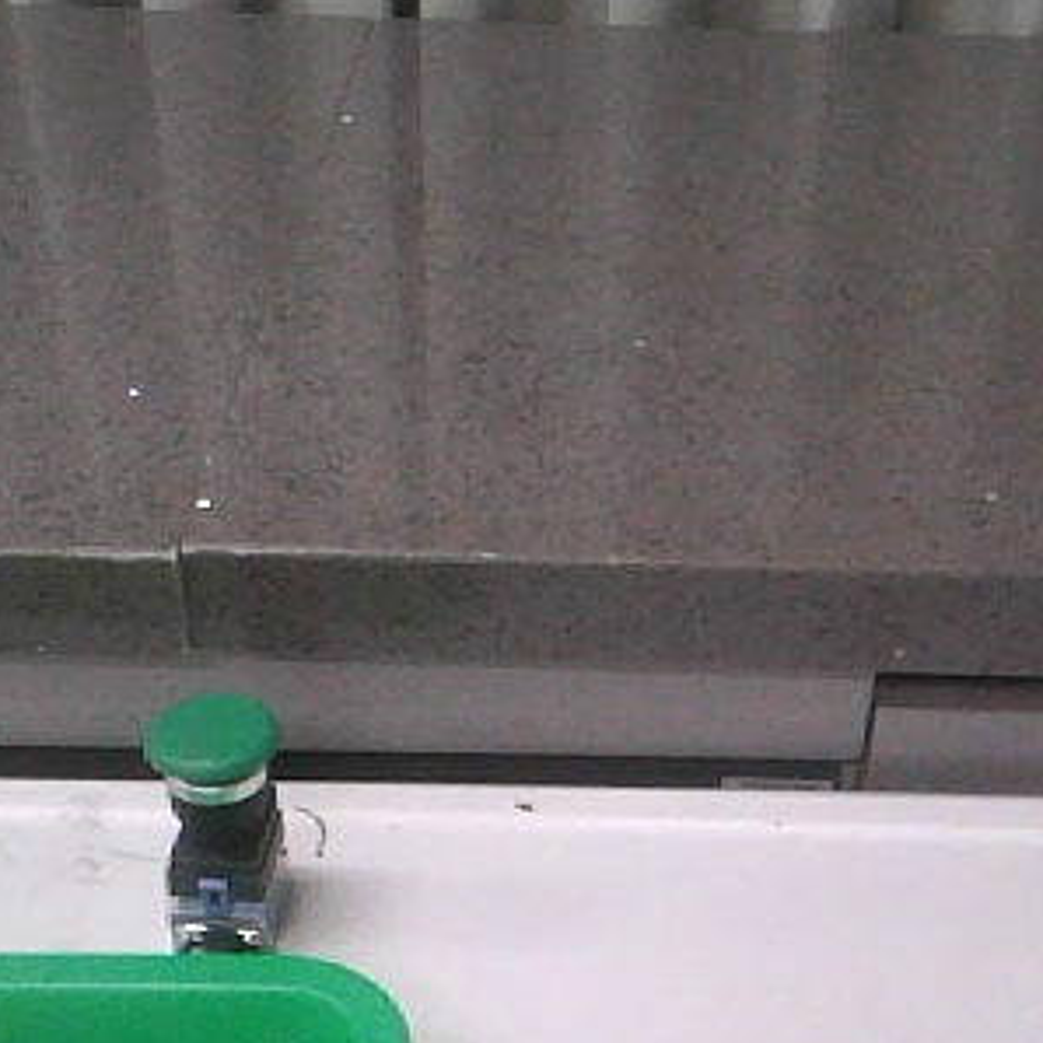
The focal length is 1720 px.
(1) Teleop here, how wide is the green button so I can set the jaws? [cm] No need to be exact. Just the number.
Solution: 4
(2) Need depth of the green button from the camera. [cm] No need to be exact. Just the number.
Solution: 49
